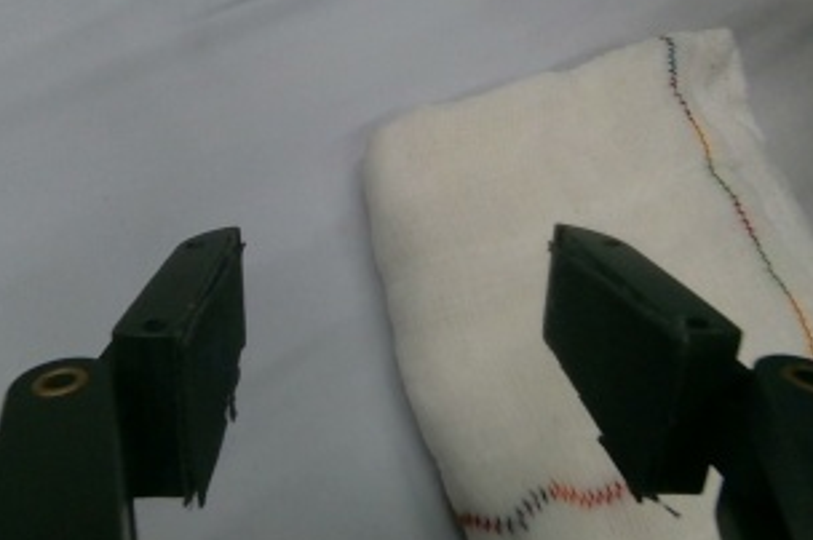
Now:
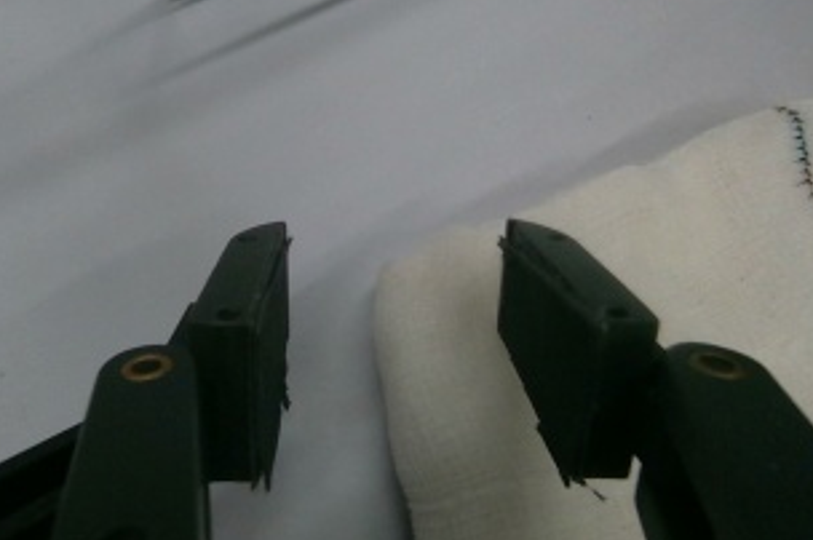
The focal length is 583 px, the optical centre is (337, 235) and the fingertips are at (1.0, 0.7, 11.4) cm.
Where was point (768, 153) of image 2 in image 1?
[648, 67]
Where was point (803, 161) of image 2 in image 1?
[671, 72]
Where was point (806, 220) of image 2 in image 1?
[676, 114]
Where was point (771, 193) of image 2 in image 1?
[647, 93]
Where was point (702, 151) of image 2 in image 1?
[602, 64]
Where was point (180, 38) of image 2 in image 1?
out of view
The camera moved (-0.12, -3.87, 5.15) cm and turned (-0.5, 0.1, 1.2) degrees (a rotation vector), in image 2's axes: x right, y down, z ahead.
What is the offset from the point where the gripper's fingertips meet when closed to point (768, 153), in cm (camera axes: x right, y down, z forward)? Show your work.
Match in image 1: (648, 67)
Lens distortion: small
Without the rotation = (648, 67) rotated by (0.5, -0.1, -1.2) degrees = (644, 55)
Parallax in x = 644 - 768 = -124 px
Pixels from centre = 644 - 337 = 307 px
Depth = (focal length * move right - pixels from centre * move ahead) / parallax = (583 * (-0.12) - 307 * 5.15) / (-124) = (-69.96 - 1581.05) / (-124) = -1651.01 / (-124) = 13.3 cm
Right of the camera ~ 10.0 cm
Down from the camera ~ -1.9 cm
Offset = (right, down, depth) - fingertips = (10.0, -1.9, 13.3) - (1.0, 0.7, 11.4) = (9.0, -2.6, 1.9) cm
Would closing now pinch that exact spot? no
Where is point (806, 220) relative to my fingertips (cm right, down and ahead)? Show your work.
Match in image 1: (676, 114)
Lens distortion: small
Without the rotation = (676, 114) rotated by (0.5, -0.1, -1.2) degrees = (673, 102)
Parallax in x = 673 - 806 = -133 px
Pixels from centre = 673 - 337 = 336 px
Depth = (focal length * move right - pixels from centre * move ahead) / parallax = (583 * (-0.12) - 336 * 5.15) / (-133) = (-69.96 - 1730.4) / (-133) = -1800.36 / (-133) = 13.5 cm
Right of the camera = (x - centre x) * depth / focal length = (806 - 337) * 13.5 / 583 = 10.9 cm
Down from the camera = (y - centre y) * depth / focal length = (220 - 235) * 13.5 / 583 = -0.3 cm
Offset = (right, down, depth) - fingertips = (10.9, -0.3, 13.5) - (1.0, 0.7, 11.4) = (9.9, -1.0, 2.1) cm
Would closing now pinch that exact spot? no
